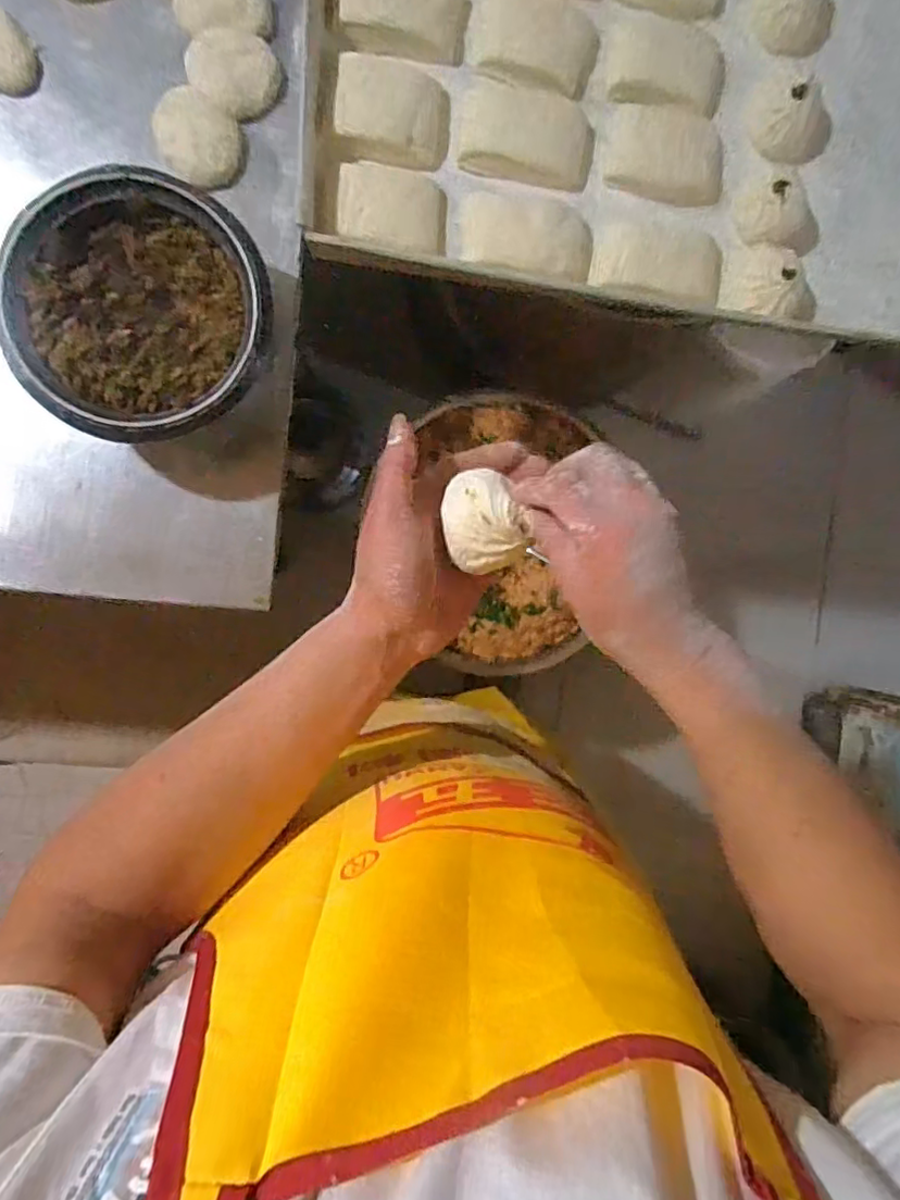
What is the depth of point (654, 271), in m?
0.542
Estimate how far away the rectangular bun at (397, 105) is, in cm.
52.5
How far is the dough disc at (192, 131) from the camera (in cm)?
54.2
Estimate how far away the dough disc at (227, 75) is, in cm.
54.4
